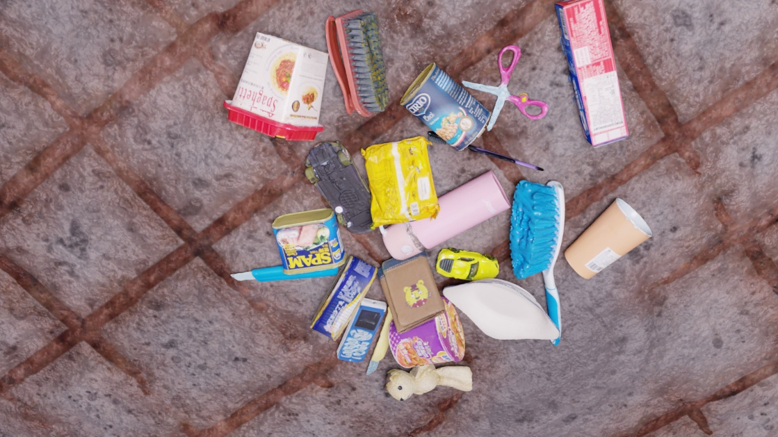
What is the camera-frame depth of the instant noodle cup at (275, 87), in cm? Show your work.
Edge pixels: (225, 100), (321, 131)
True size across the view ≈ 13.8 cm
Size in pixels = √((321 − 225)² + (131 − 100)²) = 101 px
Focal length ≈ 640 px
Distance = focal length × true size / size in pixels = 640 × 13.8 / 101 = 87.4 cm
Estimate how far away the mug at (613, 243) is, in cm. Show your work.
Edge pixels: (638, 213), (577, 273)
True size across the view ≈ 13.5 cm
Size in pixels = √((638 − 577)² + (273 − 213)²) = 86 px
Distance = focal length × true size / size in pixels = 640 × 13.5 / 86 = 100.5 cm
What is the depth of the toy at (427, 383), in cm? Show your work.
Edge pixels: (385, 386), (472, 374)
True size across the view ≈ 15.4 cm
Size in pixels = √((472 − 385)² + (386 − 374)²) = 88 px
Distance = focal length × true size / size in pixels = 640 × 15.4 / 88 = 112.0 cm
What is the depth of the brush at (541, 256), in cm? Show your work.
Edge pixels: (557, 181), (552, 322)
True size across the view ≈ 22.6 cm
Size in pixels = √((557 − 552)² + (322 − 181)²) = 141 px
Distance = focal length × true size / size in pixels = 640 × 22.6 / 141 = 102.6 cm
